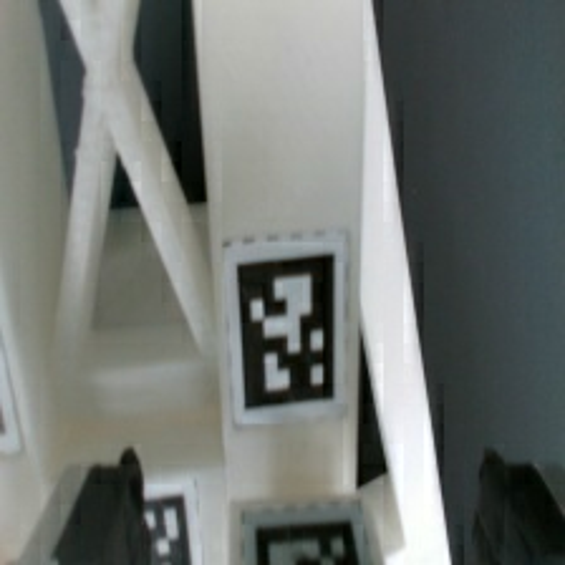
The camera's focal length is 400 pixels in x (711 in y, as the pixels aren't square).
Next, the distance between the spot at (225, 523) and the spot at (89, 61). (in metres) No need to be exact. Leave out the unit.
0.06
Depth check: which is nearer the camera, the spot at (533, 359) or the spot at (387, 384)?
spot at (387, 384)
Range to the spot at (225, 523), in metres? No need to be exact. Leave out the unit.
0.10
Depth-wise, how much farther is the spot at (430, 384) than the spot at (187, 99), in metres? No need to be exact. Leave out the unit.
0.05
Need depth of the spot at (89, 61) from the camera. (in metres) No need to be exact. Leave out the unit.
0.08
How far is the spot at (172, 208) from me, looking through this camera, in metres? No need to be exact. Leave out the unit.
0.09
